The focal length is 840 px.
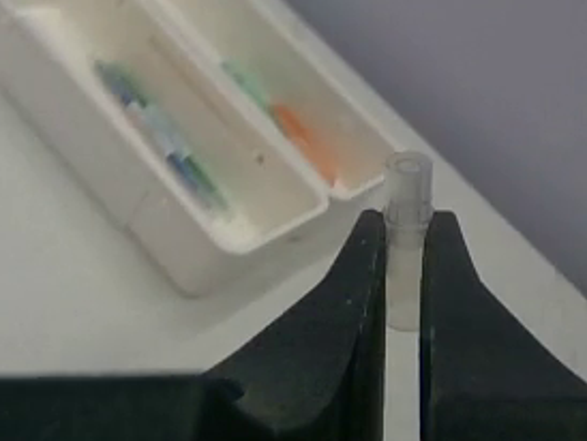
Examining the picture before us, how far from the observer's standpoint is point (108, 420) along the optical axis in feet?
0.120

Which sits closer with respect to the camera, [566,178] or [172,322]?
[172,322]

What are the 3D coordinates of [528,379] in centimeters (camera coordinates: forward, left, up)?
(7.7, -2.2, -1.5)

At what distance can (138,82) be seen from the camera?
2.009 feet

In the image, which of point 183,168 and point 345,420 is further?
point 183,168

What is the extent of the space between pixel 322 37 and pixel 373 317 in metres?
0.765

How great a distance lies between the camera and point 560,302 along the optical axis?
0.694 m

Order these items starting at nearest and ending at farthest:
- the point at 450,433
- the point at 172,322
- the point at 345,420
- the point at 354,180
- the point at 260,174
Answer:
the point at 450,433 → the point at 345,420 → the point at 172,322 → the point at 260,174 → the point at 354,180

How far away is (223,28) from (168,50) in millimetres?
106

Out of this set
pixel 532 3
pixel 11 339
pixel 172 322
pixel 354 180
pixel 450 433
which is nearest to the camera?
pixel 450 433

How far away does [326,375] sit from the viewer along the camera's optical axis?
8.2cm

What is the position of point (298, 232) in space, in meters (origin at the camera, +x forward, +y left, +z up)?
(0.556, -0.005, -0.007)

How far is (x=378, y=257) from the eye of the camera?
0.122m

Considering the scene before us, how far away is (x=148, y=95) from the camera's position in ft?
1.997

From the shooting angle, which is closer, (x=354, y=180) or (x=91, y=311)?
(x=91, y=311)

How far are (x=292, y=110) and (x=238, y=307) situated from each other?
0.189 m

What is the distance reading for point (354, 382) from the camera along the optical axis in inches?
3.18

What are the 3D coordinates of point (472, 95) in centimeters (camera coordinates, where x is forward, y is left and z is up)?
(76.4, -16.7, 11.7)

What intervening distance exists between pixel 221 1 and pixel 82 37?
11.4cm

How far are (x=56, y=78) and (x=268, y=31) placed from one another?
188 millimetres

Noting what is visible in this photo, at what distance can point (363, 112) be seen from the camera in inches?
24.70

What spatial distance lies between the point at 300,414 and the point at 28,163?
50.0 cm

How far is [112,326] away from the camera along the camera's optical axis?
0.493 meters
